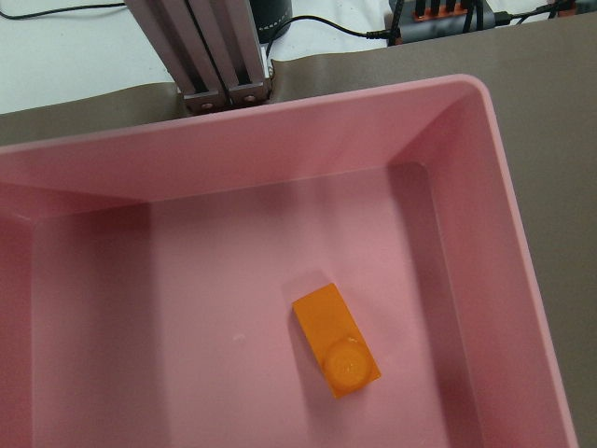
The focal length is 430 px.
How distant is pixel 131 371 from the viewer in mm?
300

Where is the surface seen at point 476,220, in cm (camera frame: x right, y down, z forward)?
(10.2, -0.1, 25.0)

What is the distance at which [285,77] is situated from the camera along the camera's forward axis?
1.121 feet

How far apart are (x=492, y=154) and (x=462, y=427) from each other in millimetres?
179

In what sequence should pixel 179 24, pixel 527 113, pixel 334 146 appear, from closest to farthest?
pixel 179 24, pixel 334 146, pixel 527 113

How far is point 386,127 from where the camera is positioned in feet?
0.86

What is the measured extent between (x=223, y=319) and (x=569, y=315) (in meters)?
0.24

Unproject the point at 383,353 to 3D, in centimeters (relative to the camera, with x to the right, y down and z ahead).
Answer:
(5.7, 8.9, 29.4)

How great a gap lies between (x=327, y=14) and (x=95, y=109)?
0.894 feet

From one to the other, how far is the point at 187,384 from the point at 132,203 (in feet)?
0.45

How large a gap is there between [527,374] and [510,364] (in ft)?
0.05

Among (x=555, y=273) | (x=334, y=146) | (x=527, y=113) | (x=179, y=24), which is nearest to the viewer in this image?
(x=179, y=24)

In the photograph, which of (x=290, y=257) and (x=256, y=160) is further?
(x=290, y=257)

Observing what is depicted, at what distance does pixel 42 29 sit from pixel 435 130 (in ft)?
1.57

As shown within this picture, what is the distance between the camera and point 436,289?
301mm

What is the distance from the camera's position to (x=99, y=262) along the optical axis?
319 millimetres

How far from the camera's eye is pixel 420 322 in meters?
0.30

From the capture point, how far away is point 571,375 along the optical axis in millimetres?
284

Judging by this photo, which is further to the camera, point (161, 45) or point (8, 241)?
point (8, 241)

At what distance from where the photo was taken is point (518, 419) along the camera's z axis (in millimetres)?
229

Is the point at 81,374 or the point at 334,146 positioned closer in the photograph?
the point at 334,146

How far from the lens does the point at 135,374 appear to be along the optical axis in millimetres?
299

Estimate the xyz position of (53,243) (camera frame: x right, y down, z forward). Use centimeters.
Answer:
(-18.6, 1.5, 32.5)
